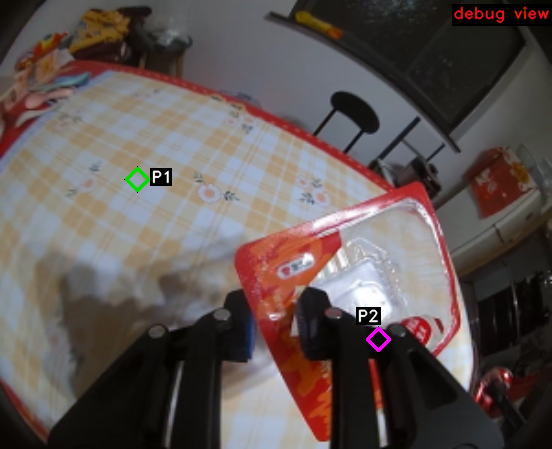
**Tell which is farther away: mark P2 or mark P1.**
mark P1

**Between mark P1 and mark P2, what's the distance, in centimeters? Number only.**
28.2

